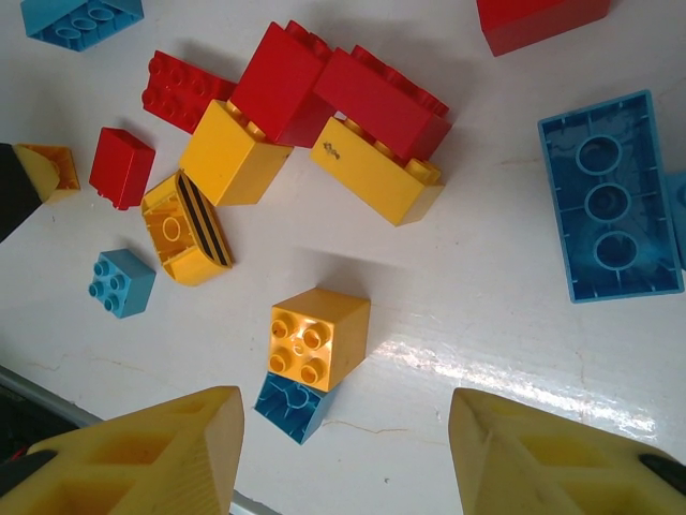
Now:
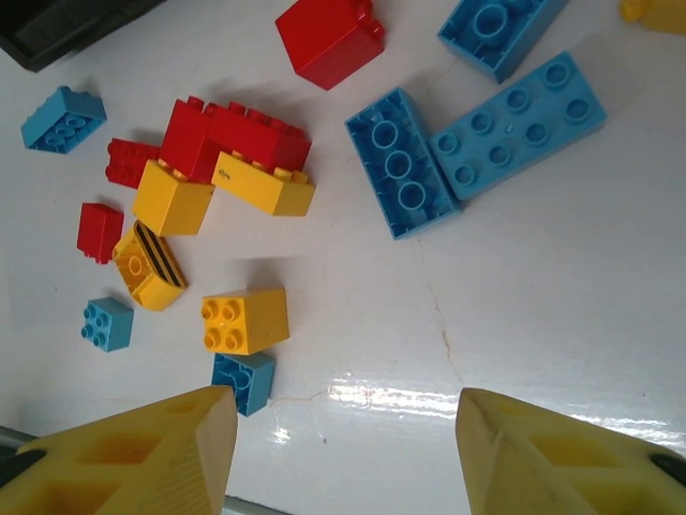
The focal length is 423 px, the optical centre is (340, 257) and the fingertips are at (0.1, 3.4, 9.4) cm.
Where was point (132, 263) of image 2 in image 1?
[167, 225]
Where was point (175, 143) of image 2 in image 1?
[258, 85]
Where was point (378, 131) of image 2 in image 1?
[589, 147]
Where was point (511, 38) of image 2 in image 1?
out of view
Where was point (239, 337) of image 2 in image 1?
[320, 368]
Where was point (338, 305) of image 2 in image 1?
[441, 340]
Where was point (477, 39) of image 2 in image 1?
out of view
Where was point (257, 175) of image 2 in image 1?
[384, 164]
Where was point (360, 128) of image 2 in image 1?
[557, 132]
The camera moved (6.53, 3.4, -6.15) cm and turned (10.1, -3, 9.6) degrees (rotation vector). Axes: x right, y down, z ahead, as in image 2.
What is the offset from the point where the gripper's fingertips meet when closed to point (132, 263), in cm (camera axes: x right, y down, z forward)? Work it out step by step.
Match in image 1: (167, 225)
Lens distortion: small
Without the rotation = (167, 225) rotated by (-10.1, 3, -9.6) degrees = (194, 327)
Disparity in y = 327 - 263 = 64 px
Pixels from centre = 327 - 257 = 70 px
Depth = (focal length × move down - pixels from centre × move ahead) / disparity = (423 × 3.4 - 70 × (-6.15)) / 64 = (1438.2 - (-430.5)) / 64 = 1868.7 / 64 = 29.2 cm
Right of the camera = (x - centre x) × depth / focal length = (132 - 340) × 29.2 / 423 = -14.4 cm
Down from the camera = (y - centre y) × depth / focal length = (263 - 257) × 29.2 / 423 = 0.4 cm
From the fingertips = (right, down, depth) - fingertips = (-14.4, 0.4, 29.2) - (0.1, 3.4, 9.4) = (-14.5, -3.0, 19.8) cm
Between the fingers? no
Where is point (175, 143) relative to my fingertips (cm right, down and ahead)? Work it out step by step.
Match in image 1: (258, 85)
Lens distortion: small
Without the rotation = (258, 85) rotated by (-10.1, 3, -9.6) degrees = (264, 181)
Disparity in x = 264 - 175 = 89 px
Pixels from centre = 264 - 340 = -76 px
Depth = (focal length × move right - pixels from centre × move ahead) / disparity = (423 × 6.53 - (-76) × (-6.15)) / 89 = (2762.19 - 467.4) / 89 = 2294.79 / 89 = 25.8 cm
Right of the camera ≈ -10.2 cm
Down from the camera ≈ -7.0 cm
From the fingertips = (right, down, depth) - fingertips = (-10.2, -7.0, 25.8) - (0.1, 3.4, 9.4) = (-10.3, -10.4, 16.4) cm
Between the fingers? no
